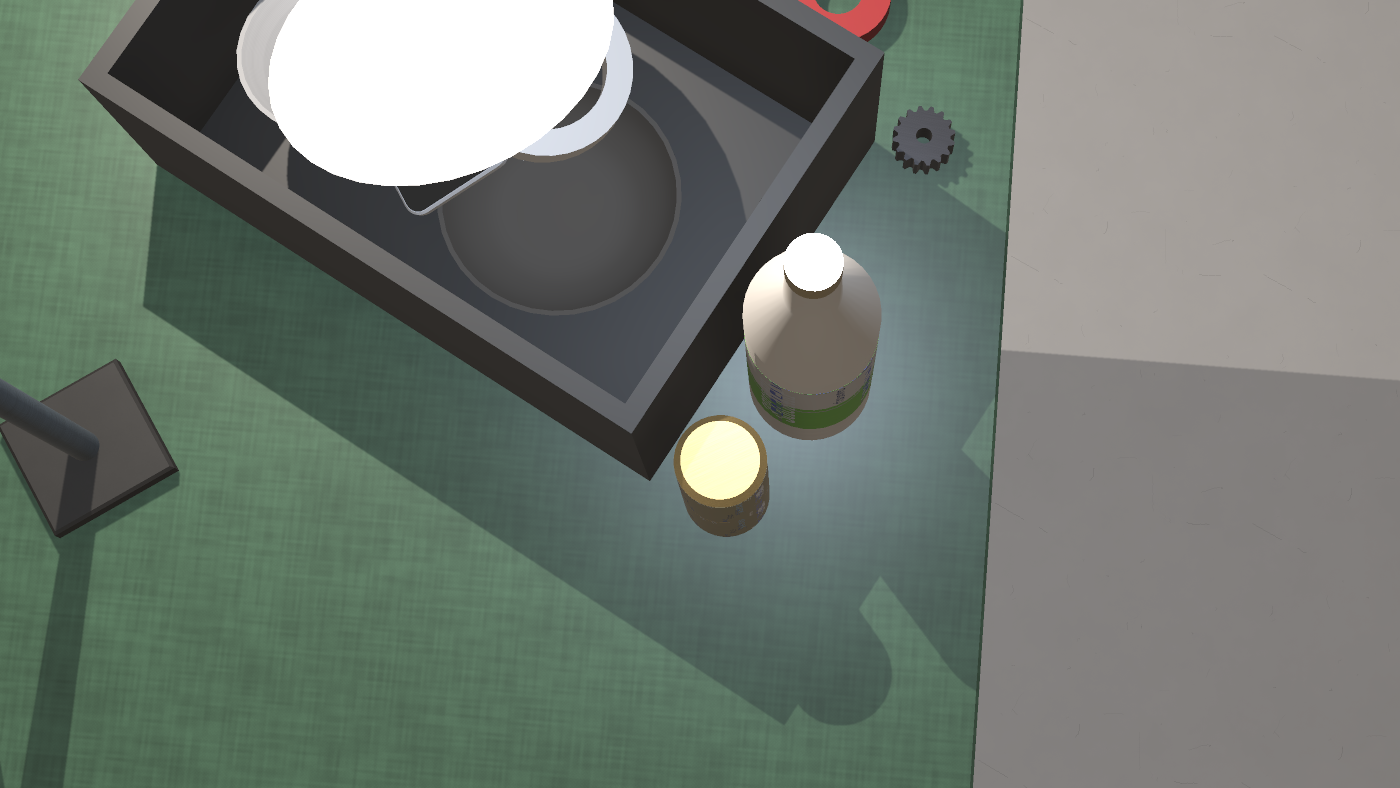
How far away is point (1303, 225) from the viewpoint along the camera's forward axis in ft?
7.888

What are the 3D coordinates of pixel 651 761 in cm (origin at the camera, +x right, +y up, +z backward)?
(-2.9, -22.3, -142.9)

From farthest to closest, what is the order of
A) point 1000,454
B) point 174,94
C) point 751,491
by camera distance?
point 1000,454 > point 174,94 > point 751,491

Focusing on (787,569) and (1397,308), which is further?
(1397,308)

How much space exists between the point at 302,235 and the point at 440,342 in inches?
4.85

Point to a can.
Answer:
(723, 475)

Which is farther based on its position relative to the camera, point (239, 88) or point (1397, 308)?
point (1397, 308)

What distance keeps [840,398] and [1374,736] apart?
1166 millimetres

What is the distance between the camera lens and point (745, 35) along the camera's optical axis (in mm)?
1415

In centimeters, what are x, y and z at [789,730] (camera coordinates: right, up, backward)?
(5.4, -20.4, -143.0)

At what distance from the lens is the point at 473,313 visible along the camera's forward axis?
1.312 metres

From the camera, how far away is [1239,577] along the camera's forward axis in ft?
7.673

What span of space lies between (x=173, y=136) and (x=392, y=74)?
134mm

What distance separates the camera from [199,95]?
1.481 m

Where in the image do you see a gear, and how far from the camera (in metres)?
(925, 129), 1.481 metres

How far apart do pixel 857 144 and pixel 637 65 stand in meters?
0.165

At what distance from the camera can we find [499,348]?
1308mm

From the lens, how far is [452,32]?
1393 mm

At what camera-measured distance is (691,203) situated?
1492mm
